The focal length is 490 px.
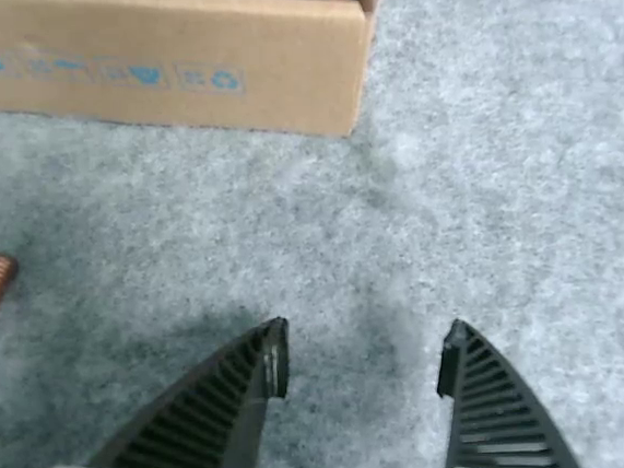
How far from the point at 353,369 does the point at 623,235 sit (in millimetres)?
93

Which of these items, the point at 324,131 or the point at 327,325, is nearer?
the point at 327,325

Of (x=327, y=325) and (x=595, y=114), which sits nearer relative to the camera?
(x=327, y=325)

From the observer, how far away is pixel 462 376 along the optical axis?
10.0 centimetres

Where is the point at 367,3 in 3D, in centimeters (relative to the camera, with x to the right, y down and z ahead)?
(1.4, -5.7, 12.4)

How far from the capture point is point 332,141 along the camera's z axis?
163 mm

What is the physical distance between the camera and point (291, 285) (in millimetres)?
144

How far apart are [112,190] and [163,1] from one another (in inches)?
2.43

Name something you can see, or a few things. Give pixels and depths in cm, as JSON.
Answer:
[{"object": "box wall", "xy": [160, 59], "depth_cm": 13.7}]

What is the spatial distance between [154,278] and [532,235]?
114mm

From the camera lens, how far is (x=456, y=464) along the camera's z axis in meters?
0.080

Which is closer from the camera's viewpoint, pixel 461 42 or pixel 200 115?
pixel 200 115

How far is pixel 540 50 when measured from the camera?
178 millimetres

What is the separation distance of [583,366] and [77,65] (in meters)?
0.165

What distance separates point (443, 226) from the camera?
5.95 inches

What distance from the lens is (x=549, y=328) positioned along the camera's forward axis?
139 mm

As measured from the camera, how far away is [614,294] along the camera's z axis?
14.3 cm

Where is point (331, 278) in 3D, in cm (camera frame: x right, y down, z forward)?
(0.6, 1.3, 14.5)
